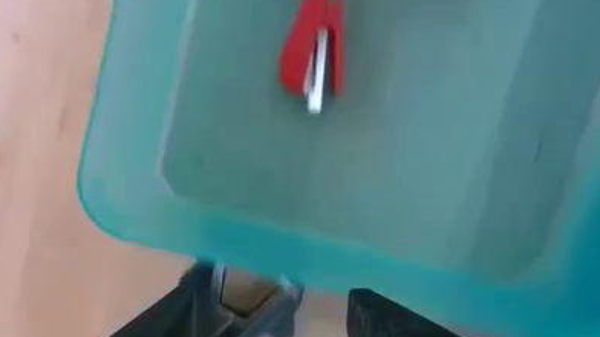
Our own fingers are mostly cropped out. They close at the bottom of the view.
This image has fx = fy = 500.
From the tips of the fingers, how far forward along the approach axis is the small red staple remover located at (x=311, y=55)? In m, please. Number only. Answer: 0.109
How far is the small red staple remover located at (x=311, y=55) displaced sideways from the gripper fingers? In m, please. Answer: 0.022 to the right
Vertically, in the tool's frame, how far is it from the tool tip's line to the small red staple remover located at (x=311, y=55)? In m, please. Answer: 0.055 up
